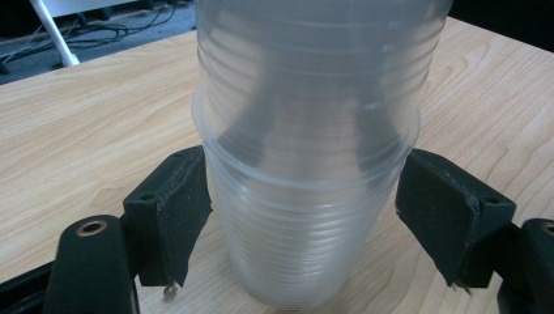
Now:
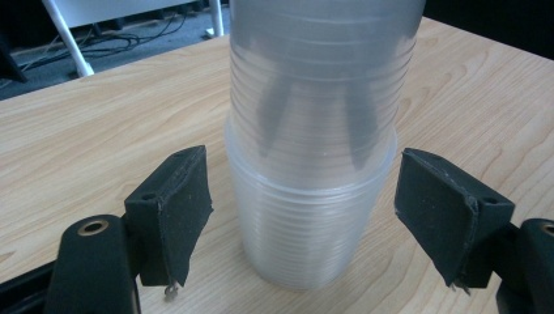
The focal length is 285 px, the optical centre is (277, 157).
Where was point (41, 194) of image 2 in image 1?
[4, 201]
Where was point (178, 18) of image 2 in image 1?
[168, 9]
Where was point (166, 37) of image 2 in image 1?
[156, 28]
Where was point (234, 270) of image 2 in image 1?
[220, 286]
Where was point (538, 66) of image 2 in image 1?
[541, 59]
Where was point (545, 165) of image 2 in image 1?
[553, 165]
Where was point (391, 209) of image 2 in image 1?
[392, 213]
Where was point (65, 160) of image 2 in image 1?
[35, 162]
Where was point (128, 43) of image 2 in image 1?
[116, 34]
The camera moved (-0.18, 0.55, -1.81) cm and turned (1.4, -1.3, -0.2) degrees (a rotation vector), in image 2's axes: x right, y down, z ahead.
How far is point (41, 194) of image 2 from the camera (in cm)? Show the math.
Same point in image 1: (4, 201)
Lens distortion: small
Without the rotation = (4, 201) rotated by (-1.4, 1.3, 0.2) degrees = (15, 206)
Shift in x = 15 - 41 = -26 px
Pixels from centre = 15 - 277 = -262 px
Depth = (focal length × move right - pixels from centre × move ahead) / shift = (285 × (-0.18) - (-262) × (-1.81)) / (-26) = (-51.3 - 474.22) / (-26) = -525.52 / (-26) = 20.2 cm
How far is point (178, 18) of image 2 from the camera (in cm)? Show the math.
Same point in image 1: (168, 9)
Lens distortion: small
Without the rotation = (168, 9) rotated by (-1.4, 1.3, 0.2) degrees = (177, 19)
Shift in x = 177 - 178 = -1 px, too small to triangulate
Depth ≈ 193.3 cm
